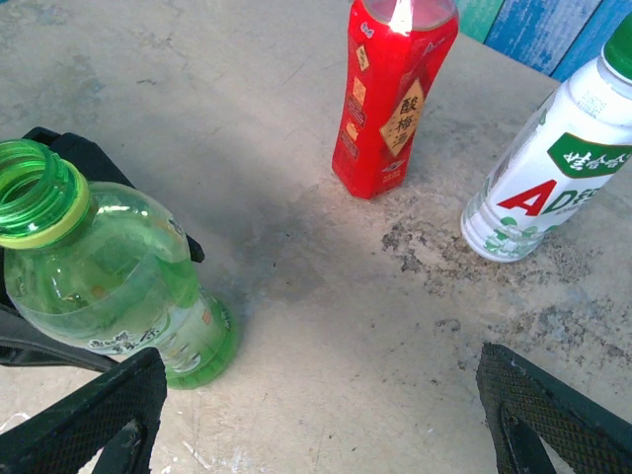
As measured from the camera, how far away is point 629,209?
0.377m

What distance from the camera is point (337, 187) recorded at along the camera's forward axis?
377mm

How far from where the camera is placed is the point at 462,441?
0.273m

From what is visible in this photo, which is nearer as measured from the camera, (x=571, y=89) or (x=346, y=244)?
(x=571, y=89)

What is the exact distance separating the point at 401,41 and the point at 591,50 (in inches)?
14.01

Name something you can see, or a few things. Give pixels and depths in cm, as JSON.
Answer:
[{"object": "red bottle", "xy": [396, 100], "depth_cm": 26.5}]

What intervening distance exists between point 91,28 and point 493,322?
56.9 cm

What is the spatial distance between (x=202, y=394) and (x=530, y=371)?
258mm

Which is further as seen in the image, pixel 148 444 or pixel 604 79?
pixel 604 79

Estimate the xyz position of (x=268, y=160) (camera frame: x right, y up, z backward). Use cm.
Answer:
(-4.8, 7.5, -39.0)

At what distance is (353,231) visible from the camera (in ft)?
1.159

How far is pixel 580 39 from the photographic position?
17.33 inches

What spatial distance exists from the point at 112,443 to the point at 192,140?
1.173ft

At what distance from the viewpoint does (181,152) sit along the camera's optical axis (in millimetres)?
391

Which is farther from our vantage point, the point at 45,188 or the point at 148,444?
the point at 45,188

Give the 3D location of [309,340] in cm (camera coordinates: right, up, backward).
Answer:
(-0.5, -8.3, -30.4)

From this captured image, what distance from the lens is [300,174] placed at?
383mm

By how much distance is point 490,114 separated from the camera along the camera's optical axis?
1.425 feet
